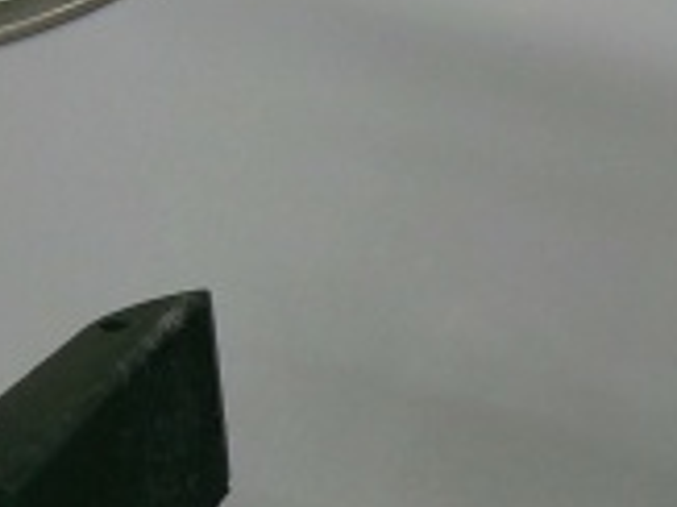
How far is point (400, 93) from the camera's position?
0.16 m

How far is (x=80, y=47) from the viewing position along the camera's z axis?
178 mm

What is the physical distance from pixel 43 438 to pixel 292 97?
106 mm

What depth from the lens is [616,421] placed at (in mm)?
130

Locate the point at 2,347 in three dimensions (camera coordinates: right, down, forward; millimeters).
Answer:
(-50, 14, 151)

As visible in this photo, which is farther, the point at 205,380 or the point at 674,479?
the point at 674,479

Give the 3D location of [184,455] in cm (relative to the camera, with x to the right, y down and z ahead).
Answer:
(-1.4, 1.9, 8.9)

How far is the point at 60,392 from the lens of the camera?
0.250 ft

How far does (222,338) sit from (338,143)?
0.130 feet

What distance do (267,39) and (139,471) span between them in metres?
0.11

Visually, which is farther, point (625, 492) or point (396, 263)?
point (396, 263)

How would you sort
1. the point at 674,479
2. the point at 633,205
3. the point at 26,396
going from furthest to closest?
the point at 633,205, the point at 674,479, the point at 26,396

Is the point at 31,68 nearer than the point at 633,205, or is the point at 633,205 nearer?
the point at 633,205

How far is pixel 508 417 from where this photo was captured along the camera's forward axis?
13.3cm

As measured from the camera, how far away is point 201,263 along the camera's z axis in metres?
0.15

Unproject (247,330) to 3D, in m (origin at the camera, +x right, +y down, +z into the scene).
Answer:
(-0.013, 0.012, 0.146)

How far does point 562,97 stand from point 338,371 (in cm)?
6.4

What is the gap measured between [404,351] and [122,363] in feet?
0.22

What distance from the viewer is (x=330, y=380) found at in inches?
5.52

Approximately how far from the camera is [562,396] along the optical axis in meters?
0.13

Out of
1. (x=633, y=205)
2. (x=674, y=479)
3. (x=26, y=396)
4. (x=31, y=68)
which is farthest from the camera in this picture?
(x=31, y=68)

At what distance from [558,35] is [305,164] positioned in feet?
0.17

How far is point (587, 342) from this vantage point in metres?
0.14
